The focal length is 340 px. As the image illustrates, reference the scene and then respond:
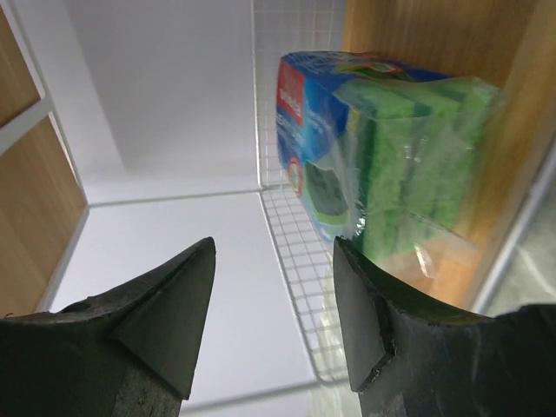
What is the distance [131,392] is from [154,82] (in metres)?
0.257

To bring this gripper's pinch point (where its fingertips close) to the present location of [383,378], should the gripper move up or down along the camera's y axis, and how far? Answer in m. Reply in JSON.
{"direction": "down", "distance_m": 0.019}

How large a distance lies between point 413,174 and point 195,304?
0.296 feet

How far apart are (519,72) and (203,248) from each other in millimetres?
132

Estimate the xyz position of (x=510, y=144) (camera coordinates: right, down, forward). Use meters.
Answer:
(0.086, -0.024, 0.128)

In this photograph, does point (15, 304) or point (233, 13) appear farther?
point (233, 13)

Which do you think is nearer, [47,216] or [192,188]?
[47,216]

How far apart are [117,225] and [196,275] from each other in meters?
0.220

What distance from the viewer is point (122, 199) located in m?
0.320

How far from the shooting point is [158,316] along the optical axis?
0.086 m

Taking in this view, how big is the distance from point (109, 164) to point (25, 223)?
0.110 meters

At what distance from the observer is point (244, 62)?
0.277m

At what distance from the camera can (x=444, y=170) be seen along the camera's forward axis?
0.125m

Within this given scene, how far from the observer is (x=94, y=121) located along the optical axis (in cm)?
28.2

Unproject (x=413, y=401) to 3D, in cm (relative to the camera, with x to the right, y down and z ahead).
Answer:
(2.4, 3.6, 6.3)

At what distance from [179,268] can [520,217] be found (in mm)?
134

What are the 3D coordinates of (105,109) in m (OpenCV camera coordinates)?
(-0.148, -0.081, 0.279)

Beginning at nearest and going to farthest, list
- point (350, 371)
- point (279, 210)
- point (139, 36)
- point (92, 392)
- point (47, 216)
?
point (92, 392), point (350, 371), point (47, 216), point (139, 36), point (279, 210)

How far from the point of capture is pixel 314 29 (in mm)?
262

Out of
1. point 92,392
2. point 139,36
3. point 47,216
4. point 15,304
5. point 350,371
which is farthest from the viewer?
point 139,36

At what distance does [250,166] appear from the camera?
33.1 cm

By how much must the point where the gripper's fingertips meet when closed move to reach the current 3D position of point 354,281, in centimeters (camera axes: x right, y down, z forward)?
(2.6, 0.4, -4.6)

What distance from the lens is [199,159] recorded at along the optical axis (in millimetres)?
318

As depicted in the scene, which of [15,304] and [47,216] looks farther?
[47,216]

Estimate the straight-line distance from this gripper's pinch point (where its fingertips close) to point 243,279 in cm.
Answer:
18.0

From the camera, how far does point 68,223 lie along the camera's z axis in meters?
0.263

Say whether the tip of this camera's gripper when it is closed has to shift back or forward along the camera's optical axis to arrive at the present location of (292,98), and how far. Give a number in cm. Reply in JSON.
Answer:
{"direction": "forward", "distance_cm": 3.4}
